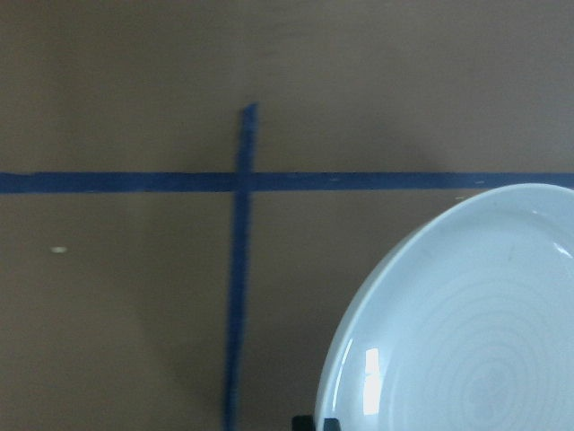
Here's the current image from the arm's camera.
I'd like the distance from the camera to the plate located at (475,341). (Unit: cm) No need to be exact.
19 centimetres, roughly.
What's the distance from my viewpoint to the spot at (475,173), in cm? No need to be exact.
Depth: 25 centimetres.
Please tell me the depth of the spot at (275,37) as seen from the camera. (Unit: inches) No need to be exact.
The camera is 8 inches from the spot at (275,37).
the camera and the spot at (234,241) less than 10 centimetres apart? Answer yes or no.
No.
